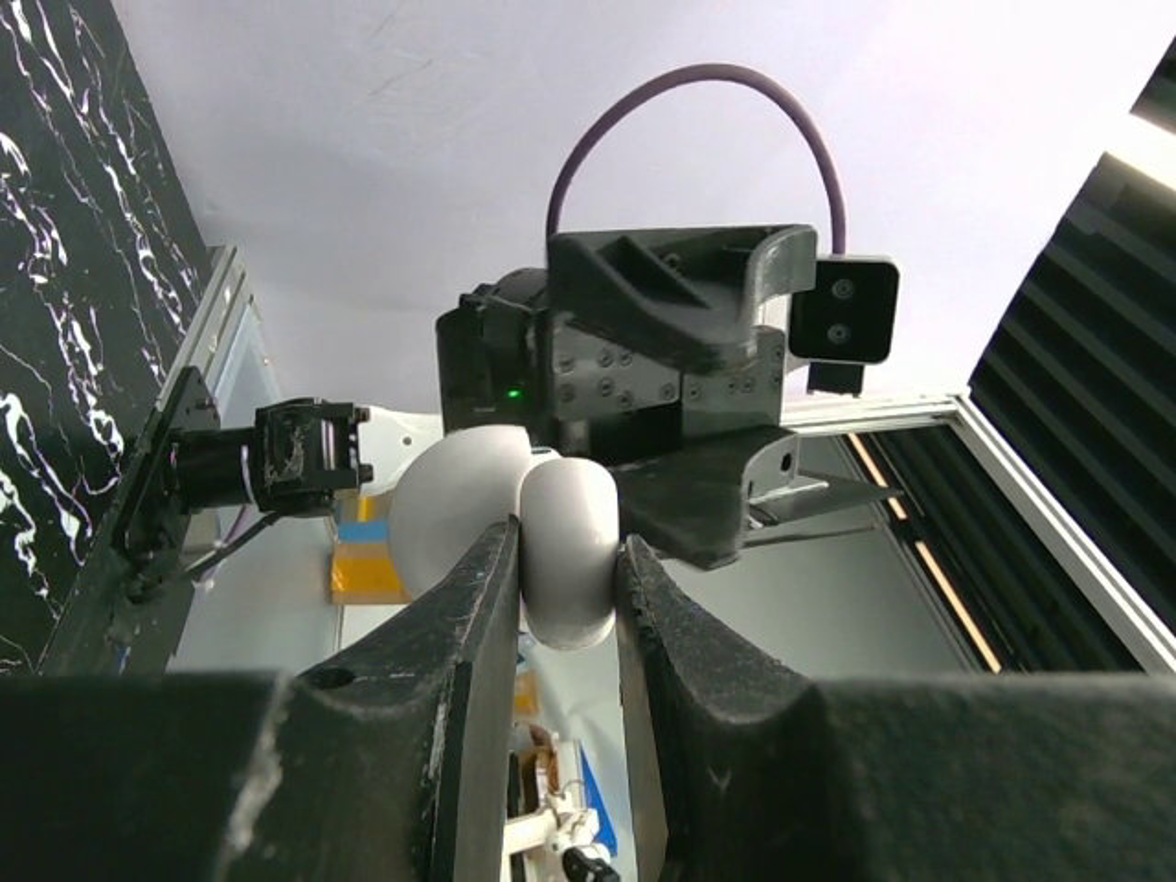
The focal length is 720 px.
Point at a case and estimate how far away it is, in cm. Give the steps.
Position in the image: (574, 524)
Opposite edges: (567, 458), (573, 649)
Span in the image = √((573 - 567)² + (649 - 458)²) = 191 px
Real span ≈ 3.9 cm
Depth = focal length · real span / span in the image = 720 · 3.9 / 191 = 14.7 cm
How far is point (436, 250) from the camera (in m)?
0.77
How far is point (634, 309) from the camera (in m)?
0.18
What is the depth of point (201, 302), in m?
0.65
